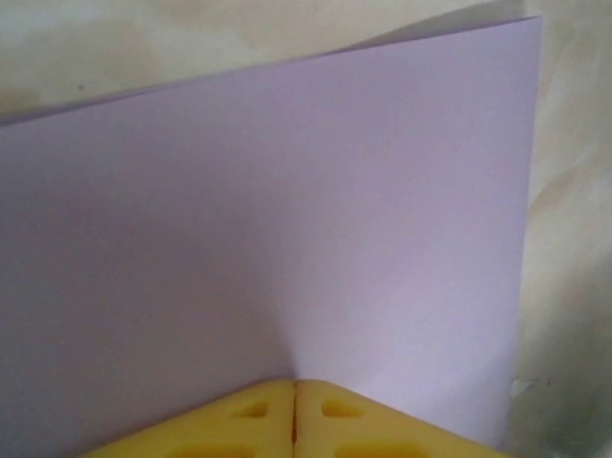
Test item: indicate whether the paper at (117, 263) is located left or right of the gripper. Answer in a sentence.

In the photo, the paper at (117, 263) is found to the left of the gripper.

